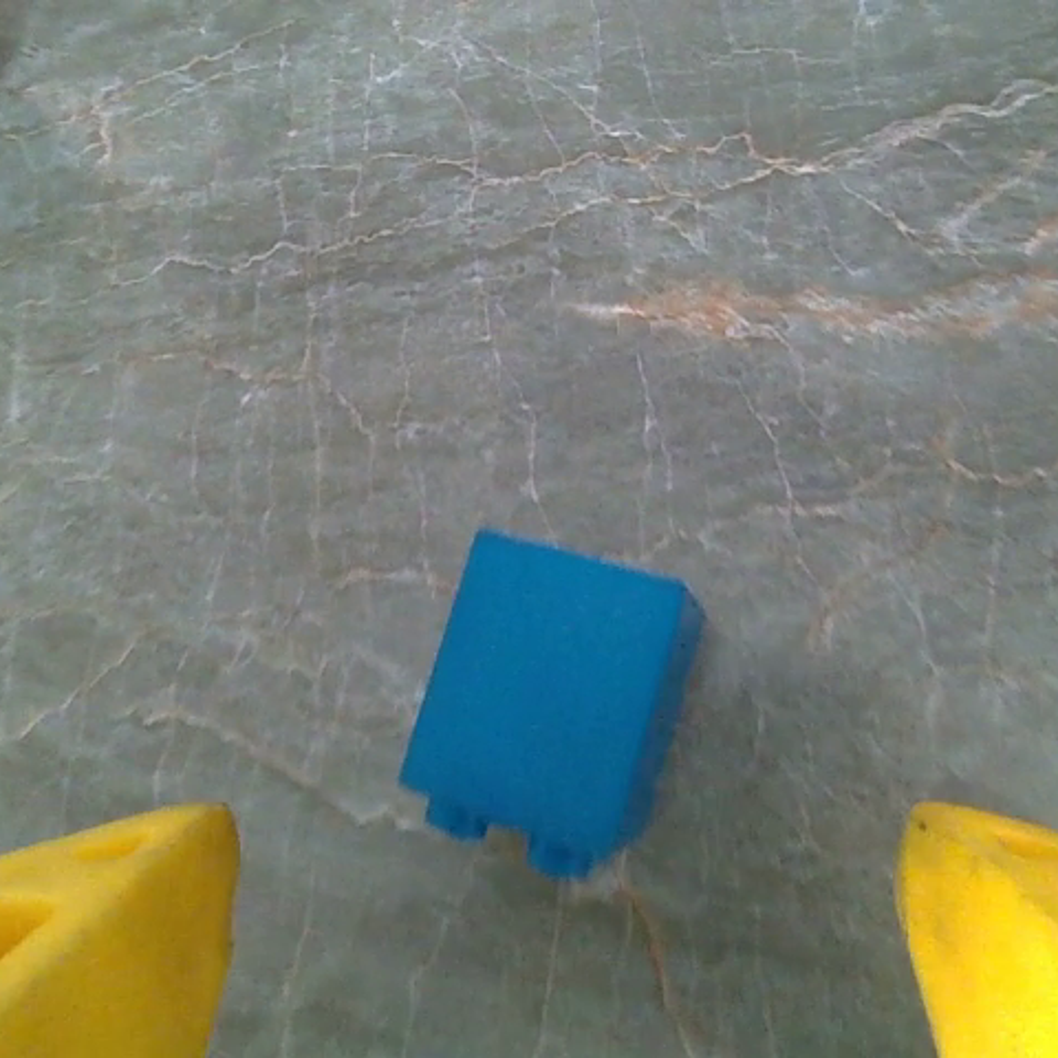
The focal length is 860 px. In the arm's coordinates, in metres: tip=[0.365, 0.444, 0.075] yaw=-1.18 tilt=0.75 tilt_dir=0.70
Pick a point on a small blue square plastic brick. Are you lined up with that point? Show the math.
Small blue square plastic brick: pixel (549, 710)
Where the gripper would land, going straight down: (611, 828)
Error right in the image ≈ -0.009 m
Error up in the image ≈ 0.016 m
Image right, in the arm's axes = (cos(yaw), sin(yaw)) = (cos(-1.18), sin(-1.18)) = (0.381, -0.925)
Image up, in the arm's axes = (-sin(yaw), cos(yaw)) = (0.925, 0.381)
Move = error right × image right + error up × image up = -0.009 × (0.381, -0.925) + 0.016 × (0.925, 0.381) = (0.011, 0.014) m
Target = tip + move = (0.365, 0.444) + (0.011, 0.014) = (0.376, 0.458) m
Length of the move = √(0.011² + 0.014²) = 0.018 m
Lined up (within 0.02 m)? 0.018 < 0.02, so yes
